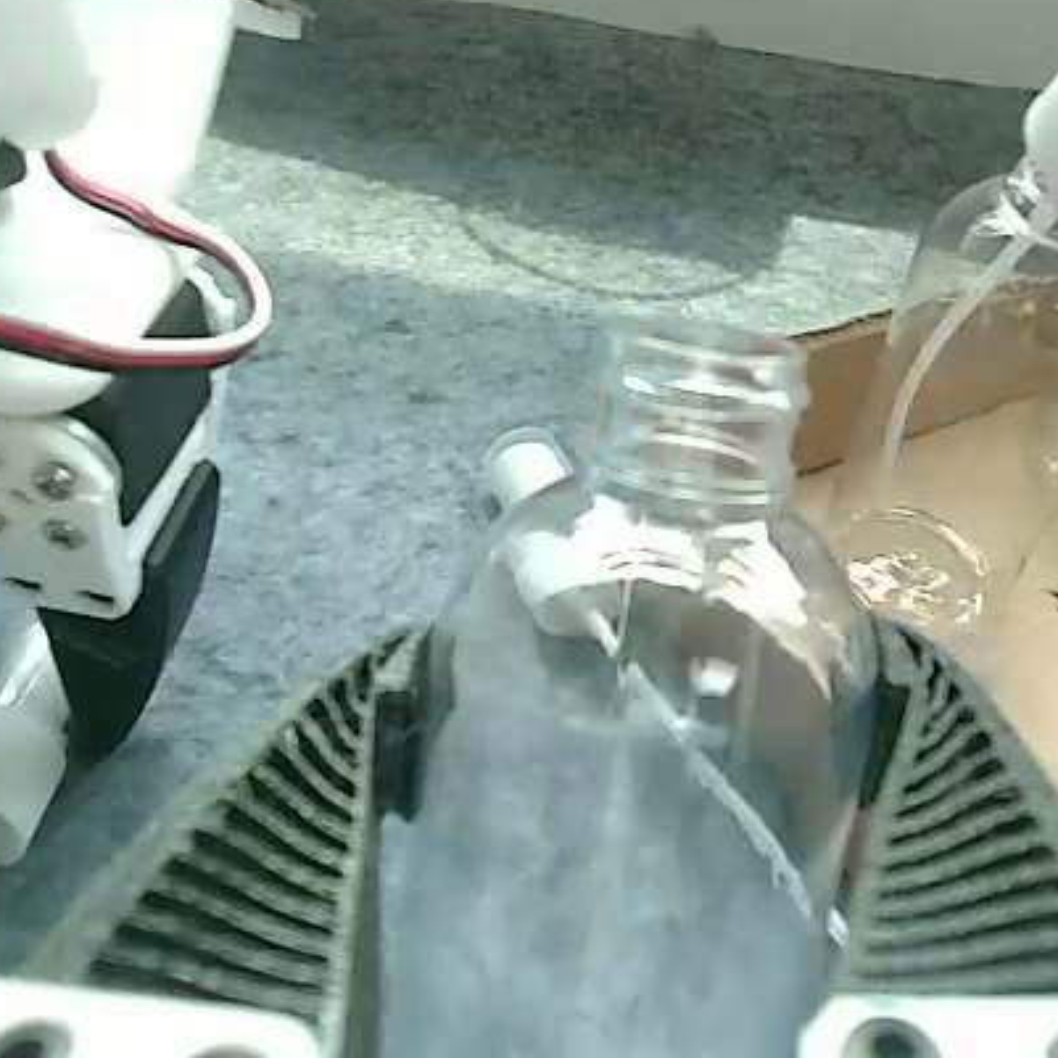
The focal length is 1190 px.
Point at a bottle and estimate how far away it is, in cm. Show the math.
Position in the image: (658, 650)
Edges: (436, 673), (869, 740)
Size in the image = sqrt((869 - 436)**2 + (740 - 673)**2) = 438 px
Actual size ~ 3.9 cm
Depth = focal length * actual size / size in the image = 1190 * 3.9 / 438 = 10.6 cm
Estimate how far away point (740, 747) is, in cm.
9.8
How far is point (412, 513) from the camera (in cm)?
25.9
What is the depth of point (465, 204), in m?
0.344
